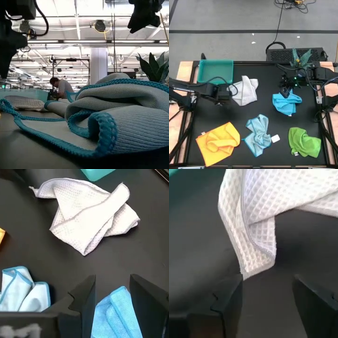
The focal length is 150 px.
Query: How far does the blue cloth at x=114, y=309 lie from the point of view of this shot?
Result: Approximately 30.0 cm
Query: lateral delta fingertips to the blue cloth at x=114, y=309
Result: Right 2.2 cm
Query: What's the image-vertical offset of the blue cloth at x=114, y=309 from the gripper's line in the wrist camera?
Result: Down 15.2 cm
